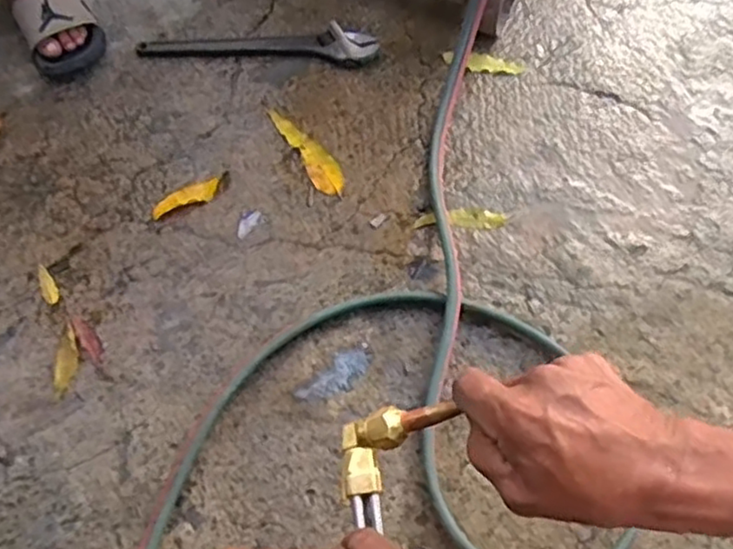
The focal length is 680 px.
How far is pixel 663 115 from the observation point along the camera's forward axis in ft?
3.335

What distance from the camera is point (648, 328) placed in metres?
0.835

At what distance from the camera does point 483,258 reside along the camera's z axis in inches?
34.74

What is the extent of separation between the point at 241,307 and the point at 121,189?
0.242 metres

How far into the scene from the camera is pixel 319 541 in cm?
70.4

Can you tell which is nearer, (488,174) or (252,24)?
(488,174)

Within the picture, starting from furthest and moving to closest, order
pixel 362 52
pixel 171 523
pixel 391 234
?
1. pixel 362 52
2. pixel 391 234
3. pixel 171 523

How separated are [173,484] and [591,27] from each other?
0.931 metres

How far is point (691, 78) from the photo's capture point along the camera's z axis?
105.9 centimetres

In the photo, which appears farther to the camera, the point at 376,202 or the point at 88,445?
the point at 376,202

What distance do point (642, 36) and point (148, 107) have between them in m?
0.783

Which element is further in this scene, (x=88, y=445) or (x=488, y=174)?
(x=488, y=174)

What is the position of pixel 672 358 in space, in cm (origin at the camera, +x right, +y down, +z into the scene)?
(36.9, 10.1, 81.8)

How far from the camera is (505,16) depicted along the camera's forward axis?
109.0 centimetres

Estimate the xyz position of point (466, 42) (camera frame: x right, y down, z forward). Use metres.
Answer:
(0.149, -0.343, 1.001)

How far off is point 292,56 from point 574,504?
84.4cm

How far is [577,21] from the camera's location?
110.5cm

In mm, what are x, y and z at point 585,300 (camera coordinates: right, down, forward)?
(276, 33, 853)

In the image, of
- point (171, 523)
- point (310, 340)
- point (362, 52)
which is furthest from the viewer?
point (362, 52)

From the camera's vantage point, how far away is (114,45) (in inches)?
40.31

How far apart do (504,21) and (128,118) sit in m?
0.603

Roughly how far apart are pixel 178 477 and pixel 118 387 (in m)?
0.132

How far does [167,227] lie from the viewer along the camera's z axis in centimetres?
88.2
